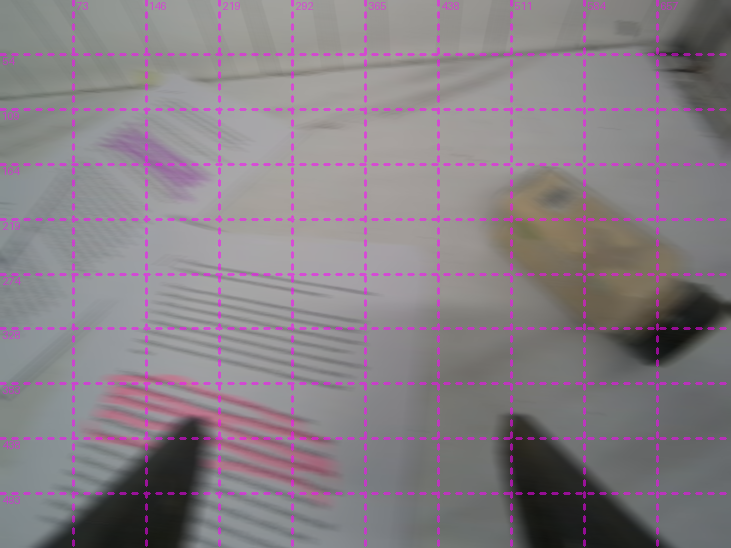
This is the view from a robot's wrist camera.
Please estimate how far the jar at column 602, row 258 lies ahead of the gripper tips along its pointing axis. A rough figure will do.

9cm

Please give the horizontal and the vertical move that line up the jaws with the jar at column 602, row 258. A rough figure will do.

13cm to the right and 0cm up

